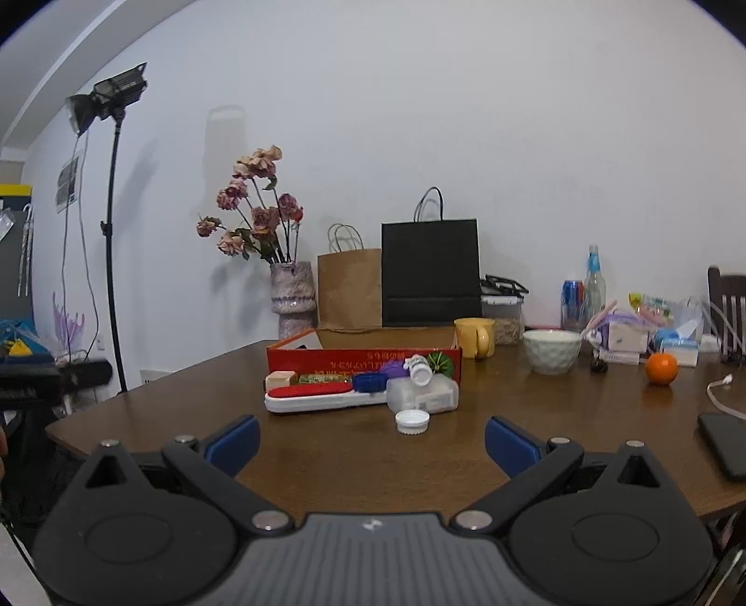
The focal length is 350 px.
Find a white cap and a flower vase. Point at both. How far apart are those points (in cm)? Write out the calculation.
White cap: pixel (410, 422), depth: about 40.3 cm
Flower vase: pixel (293, 293), depth: about 96.8 cm
Offset in the image plane: about 35.4 cm
Depth offset = 96.8 - 40.3 = 56.5 cm
Total distance = sqrt(offset in the image plane^2 + depth offset^2) = sqrt(35.4^2 + 56.5^2) = 66.7 cm
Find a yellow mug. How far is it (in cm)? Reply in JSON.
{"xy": [475, 333], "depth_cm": 72.5}
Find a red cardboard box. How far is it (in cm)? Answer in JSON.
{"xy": [301, 352], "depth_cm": 57.6}
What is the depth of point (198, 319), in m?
1.223
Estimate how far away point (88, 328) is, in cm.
147.5
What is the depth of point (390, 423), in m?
0.434
